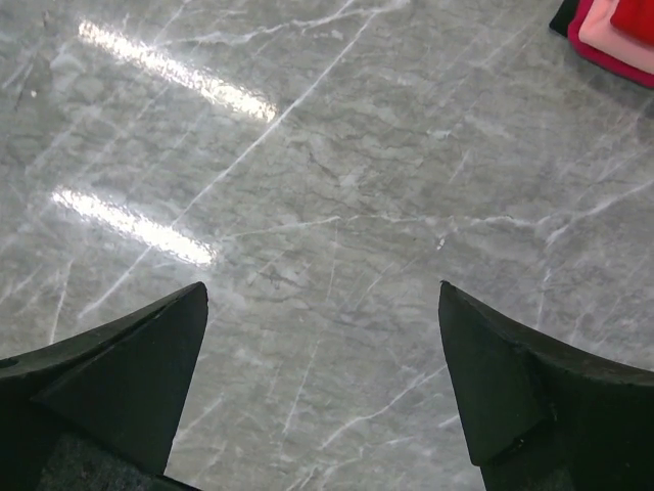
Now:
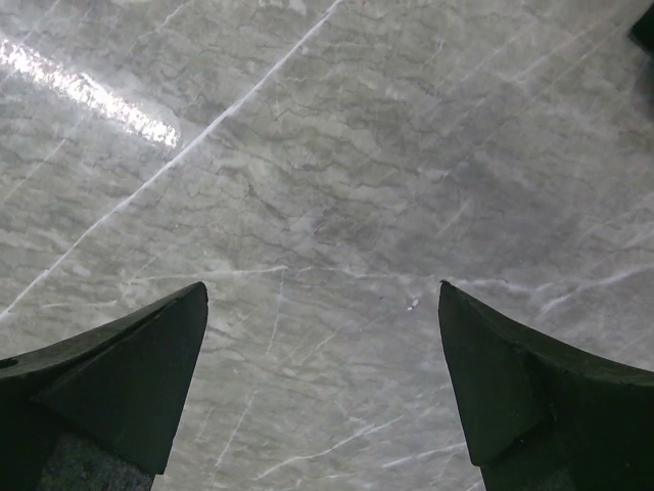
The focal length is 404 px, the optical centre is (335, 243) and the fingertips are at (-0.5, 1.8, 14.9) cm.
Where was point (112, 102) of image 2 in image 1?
[221, 105]
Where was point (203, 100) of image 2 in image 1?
[279, 98]
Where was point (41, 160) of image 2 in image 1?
[171, 148]
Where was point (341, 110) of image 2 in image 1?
[370, 96]
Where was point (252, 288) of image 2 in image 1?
[314, 238]
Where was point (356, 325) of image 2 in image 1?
[397, 267]
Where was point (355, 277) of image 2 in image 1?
[392, 222]
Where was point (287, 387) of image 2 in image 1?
[345, 334]
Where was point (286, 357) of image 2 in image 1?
[343, 302]
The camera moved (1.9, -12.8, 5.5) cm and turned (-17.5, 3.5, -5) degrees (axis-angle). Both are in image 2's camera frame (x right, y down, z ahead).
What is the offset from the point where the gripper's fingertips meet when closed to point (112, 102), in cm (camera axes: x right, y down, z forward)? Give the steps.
Same point in image 1: (221, 105)
Lens distortion: small
With the camera's turn undone = (221, 105) rotated by (17.5, -3.5, 5) degrees = (191, -73)
Parallax in y = -73 − 102 = -175 px
Pixels from centre = -73 − 243 = -316 px
Depth = (focal length × move down − pixels from centre × move ahead) ÷ parallax = (404 × (-12.8) − (-316) × 5.5) ÷ (-175) = (-5171.2 − (-1738)) ÷ (-175) = -3433.2 ÷ (-175) = 19.6 cm
Right of the camera = (x − centre x) × depth ÷ focal length = (112 − 335) × 19.6 ÷ 404 = -10.8 cm
Down from the camera = (y − centre y) × depth ÷ focal length = (102 − 243) × 19.6 ÷ 404 = -6.8 cm
Offset = (right, down, depth) − fingertips = (-10.8, -6.8, 19.6) − (-0.5, 1.8, 14.9) = (-10.3, -8.6, 4.7) cm
Is that point where the fingertips would close? no
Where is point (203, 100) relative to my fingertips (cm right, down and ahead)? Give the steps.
Same point in image 1: (279, 98)
Lens distortion: small
With the camera's turn undone = (279, 98) rotated by (17.5, -3.5, 5) degrees = (262, -74)
Parallax in y = -74 − 100 = -174 px
Pixels from centre = -74 − 243 = -317 px
Depth = (focal length × move down − pixels from centre × move ahead) ÷ parallax = (404 × (-12.8) − (-317) × 5.5) ÷ (-174) = (-5171.2 − (-1743.5)) ÷ (-174) = -3427.7 ÷ (-174) = 19.7 cm
Right of the camera = (x − centre x) × depth ÷ focal length = (203 − 335) × 19.7 ÷ 404 = -6.4 cm
Down from the camera = (y − centre y) × depth ÷ focal length = (100 − 243) × 19.7 ÷ 404 = -7.0 cm
Offset = (right, down, depth) − fingertips = (-6.4, -7.0, 19.7) − (-0.5, 1.8, 14.9) = (-5.9, -8.8, 4.8) cm
Is that point where the fingertips would close? no
